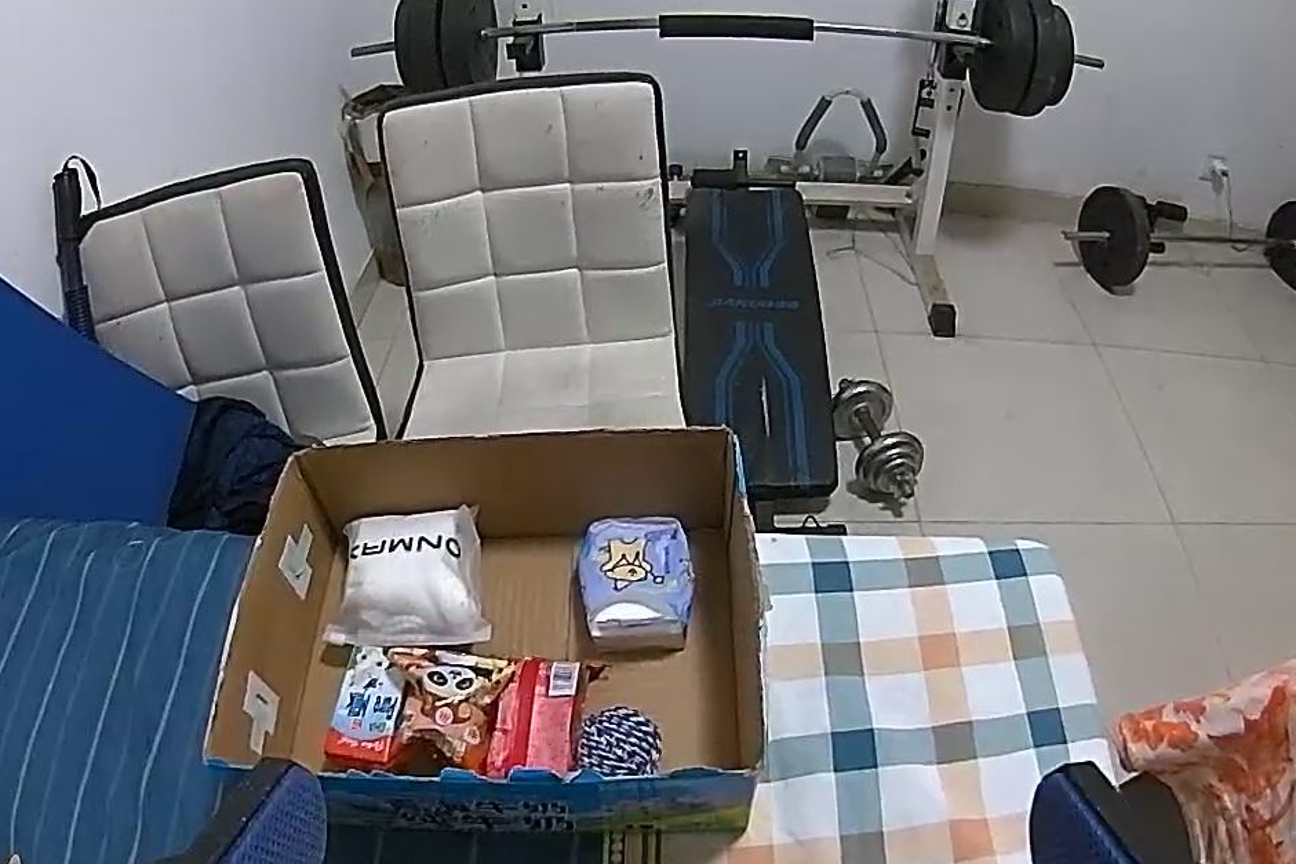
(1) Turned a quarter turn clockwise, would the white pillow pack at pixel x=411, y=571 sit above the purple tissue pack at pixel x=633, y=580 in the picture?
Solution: Yes.
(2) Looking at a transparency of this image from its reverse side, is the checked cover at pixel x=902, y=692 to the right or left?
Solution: Left.
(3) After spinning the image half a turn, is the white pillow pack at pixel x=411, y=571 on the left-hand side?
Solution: No.
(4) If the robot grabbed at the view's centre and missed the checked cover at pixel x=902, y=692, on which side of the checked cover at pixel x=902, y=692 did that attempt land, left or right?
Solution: Left.
